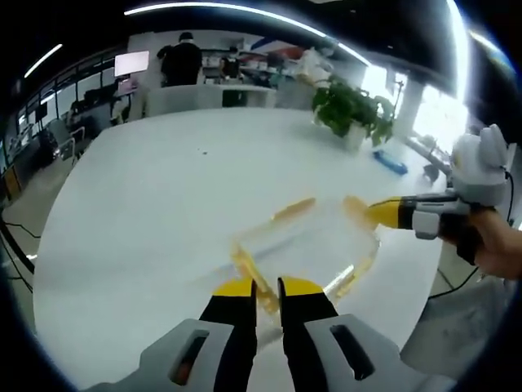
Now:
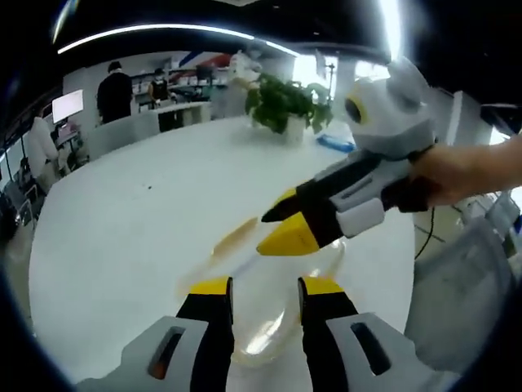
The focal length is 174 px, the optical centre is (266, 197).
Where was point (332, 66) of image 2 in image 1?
[401, 84]
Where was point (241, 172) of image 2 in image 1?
[297, 163]
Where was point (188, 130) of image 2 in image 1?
[252, 111]
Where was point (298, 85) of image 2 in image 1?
[366, 94]
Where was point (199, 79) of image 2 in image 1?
[269, 66]
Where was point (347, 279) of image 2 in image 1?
[366, 290]
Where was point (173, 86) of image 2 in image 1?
[242, 66]
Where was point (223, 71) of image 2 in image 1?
[294, 63]
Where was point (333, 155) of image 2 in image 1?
[386, 172]
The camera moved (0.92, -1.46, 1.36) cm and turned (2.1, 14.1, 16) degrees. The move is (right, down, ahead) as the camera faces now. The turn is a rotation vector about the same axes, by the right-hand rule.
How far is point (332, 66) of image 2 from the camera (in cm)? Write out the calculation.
Match in image 1: (401, 84)
Lens distortion: too large to triangulate
Depth by eye ~ 145.4 cm
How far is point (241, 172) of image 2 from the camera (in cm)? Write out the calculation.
Match in image 1: (297, 163)
Lens distortion: small
Corrected for the turn = (297, 163) rotated by (-2.1, -14.1, -16) degrees = (245, 169)
Parallax in x = 245 - 241 = 4 px, too small to triangulate
Depth by eye ~ 46.5 cm
